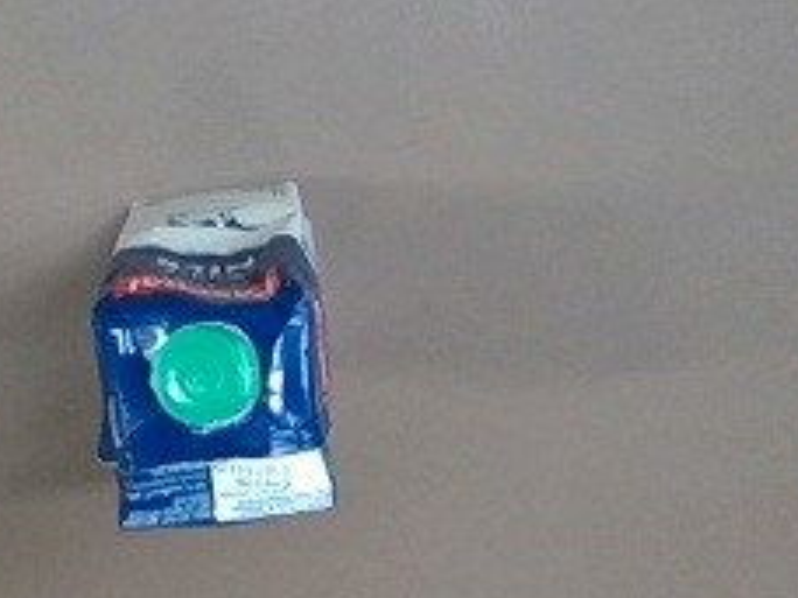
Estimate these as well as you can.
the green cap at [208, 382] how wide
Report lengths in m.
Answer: About 0.033 m
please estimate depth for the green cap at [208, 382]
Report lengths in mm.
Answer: About 414 mm
